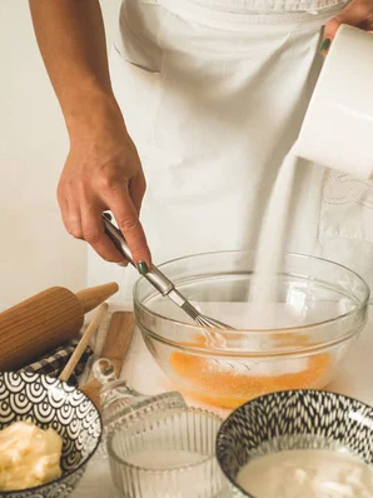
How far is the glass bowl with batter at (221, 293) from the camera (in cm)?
87.3
